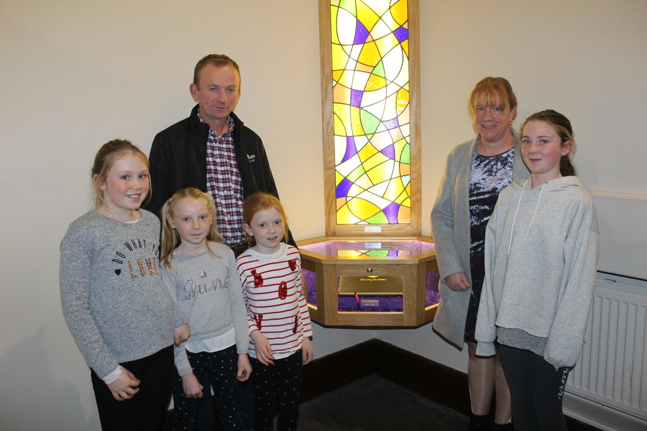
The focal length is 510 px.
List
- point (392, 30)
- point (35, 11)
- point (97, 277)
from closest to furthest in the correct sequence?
point (97, 277) < point (35, 11) < point (392, 30)

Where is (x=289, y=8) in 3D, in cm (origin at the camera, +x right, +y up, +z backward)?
(-19, 114, -282)

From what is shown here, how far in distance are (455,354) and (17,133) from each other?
2.45 metres

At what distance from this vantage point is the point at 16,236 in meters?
2.04

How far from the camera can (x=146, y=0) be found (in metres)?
2.31

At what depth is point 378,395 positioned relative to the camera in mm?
3104

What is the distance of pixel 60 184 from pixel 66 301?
0.75 metres

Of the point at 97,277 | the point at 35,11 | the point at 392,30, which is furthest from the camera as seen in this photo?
the point at 392,30

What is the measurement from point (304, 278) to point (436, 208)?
2.30ft

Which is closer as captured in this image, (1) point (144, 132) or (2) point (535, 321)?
(2) point (535, 321)

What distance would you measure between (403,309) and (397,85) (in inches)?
51.3

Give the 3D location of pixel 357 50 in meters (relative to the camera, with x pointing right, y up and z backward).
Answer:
(0.20, 0.96, -2.97)

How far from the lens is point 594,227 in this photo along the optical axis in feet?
5.57

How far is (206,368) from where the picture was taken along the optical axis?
2.00 m

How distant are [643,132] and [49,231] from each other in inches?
97.5

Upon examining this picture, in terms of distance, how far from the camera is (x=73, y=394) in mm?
2215

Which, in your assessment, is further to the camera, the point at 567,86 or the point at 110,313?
the point at 567,86

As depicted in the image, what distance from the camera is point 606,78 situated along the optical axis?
2193 millimetres

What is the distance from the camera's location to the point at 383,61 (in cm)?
298

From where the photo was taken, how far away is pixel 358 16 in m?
2.96

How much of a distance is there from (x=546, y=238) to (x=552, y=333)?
12.2 inches

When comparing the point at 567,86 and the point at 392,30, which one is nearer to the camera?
the point at 567,86

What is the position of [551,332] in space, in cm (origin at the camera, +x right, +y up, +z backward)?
(75, -38, -168)
